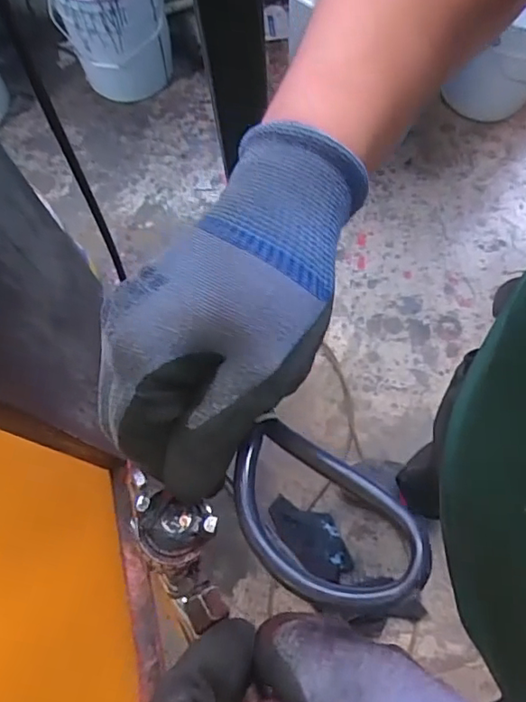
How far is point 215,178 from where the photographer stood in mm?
1657

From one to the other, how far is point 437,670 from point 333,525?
0.351 meters

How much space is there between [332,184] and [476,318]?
4.491 ft

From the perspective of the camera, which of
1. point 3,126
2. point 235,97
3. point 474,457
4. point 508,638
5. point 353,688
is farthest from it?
point 3,126

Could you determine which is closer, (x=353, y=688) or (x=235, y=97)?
(x=353, y=688)

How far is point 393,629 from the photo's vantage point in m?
1.252

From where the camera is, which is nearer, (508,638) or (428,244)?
(508,638)

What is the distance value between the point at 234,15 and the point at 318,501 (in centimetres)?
106.8

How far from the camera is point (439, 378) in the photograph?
4.692 feet

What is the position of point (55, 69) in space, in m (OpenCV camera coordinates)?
(-0.675, -0.915, 1.807)

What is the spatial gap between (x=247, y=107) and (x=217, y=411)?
0.569 m

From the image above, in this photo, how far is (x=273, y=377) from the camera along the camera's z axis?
0.206 m

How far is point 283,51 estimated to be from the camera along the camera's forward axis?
1.876m

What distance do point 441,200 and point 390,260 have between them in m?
0.251

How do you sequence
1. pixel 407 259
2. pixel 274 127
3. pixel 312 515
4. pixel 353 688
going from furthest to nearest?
1. pixel 407 259
2. pixel 312 515
3. pixel 274 127
4. pixel 353 688

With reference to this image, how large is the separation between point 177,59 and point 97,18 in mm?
423

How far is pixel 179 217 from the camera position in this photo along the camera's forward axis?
1619 millimetres

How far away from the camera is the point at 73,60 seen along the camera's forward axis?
1789 mm

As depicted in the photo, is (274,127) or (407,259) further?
(407,259)

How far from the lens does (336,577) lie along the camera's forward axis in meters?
1.328

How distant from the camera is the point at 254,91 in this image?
66.2 centimetres

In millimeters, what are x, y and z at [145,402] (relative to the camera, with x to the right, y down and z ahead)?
(-42, 19, 206)

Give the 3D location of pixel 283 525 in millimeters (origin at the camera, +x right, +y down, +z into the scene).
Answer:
(49, 401, 1314)
